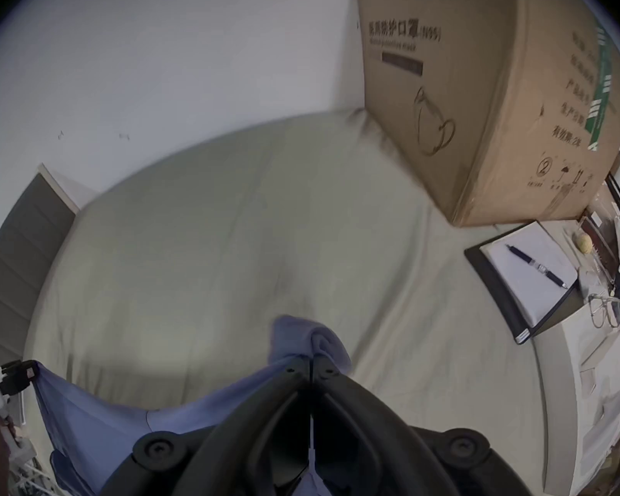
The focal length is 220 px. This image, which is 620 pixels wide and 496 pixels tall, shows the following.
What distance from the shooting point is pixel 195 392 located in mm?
215

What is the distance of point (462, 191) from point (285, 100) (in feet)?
2.109

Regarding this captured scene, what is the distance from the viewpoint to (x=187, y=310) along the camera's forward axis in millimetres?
288

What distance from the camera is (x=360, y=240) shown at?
1.059 feet

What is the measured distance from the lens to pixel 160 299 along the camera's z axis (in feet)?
1.006

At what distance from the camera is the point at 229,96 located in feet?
1.983

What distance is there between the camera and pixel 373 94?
22.23 inches

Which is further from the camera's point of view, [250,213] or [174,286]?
[250,213]

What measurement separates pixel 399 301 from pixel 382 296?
24 mm

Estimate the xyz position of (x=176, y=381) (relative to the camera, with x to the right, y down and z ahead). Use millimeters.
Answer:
(-183, 178, 224)

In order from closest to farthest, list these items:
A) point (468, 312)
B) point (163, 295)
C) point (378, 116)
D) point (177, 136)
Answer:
point (468, 312) < point (163, 295) < point (378, 116) < point (177, 136)

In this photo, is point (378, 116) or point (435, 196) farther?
point (378, 116)

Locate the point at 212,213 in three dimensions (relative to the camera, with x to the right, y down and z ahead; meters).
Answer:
(-0.195, -0.072, 0.411)

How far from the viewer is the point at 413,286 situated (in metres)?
0.267

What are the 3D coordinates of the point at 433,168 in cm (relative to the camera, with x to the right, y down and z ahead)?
(22.9, -15.2, 35.5)

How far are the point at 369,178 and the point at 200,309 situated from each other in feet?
1.246

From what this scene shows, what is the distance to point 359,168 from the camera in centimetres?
43.2

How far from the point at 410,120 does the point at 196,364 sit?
582 mm

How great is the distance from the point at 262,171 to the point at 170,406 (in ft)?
1.569

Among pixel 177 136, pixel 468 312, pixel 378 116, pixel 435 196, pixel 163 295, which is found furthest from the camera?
pixel 177 136

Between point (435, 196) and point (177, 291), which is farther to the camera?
point (435, 196)

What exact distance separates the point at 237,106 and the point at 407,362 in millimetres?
841

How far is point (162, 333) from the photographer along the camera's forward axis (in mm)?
269
